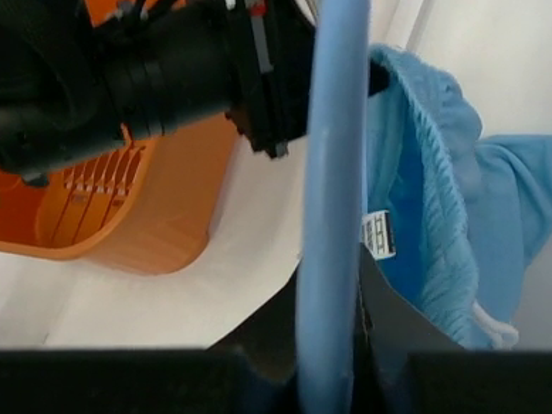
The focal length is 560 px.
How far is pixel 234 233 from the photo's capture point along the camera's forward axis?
0.634 metres

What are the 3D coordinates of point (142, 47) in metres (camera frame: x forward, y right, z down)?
(0.253, -0.059, -0.071)

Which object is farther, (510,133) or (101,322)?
(101,322)

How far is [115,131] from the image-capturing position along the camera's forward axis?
262 millimetres

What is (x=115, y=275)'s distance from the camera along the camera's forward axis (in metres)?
0.677

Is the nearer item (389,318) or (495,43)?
(389,318)

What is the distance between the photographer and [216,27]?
0.257 m

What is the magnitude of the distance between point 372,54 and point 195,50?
12.1cm

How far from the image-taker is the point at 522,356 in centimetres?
3.2

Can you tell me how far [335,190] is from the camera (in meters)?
0.076

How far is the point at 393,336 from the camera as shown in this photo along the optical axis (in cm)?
8.2

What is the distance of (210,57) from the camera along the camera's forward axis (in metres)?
0.259

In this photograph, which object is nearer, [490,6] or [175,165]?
[175,165]

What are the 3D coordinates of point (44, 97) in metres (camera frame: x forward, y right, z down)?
(0.235, -0.093, -0.045)

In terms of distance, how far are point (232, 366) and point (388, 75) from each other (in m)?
0.312

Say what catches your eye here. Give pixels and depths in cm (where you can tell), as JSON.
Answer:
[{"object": "shorts", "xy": [453, 203], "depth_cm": 24.1}, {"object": "hanger", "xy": [331, 119]}]

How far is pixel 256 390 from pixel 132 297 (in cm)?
64.3

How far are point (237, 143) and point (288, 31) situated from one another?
0.398 meters
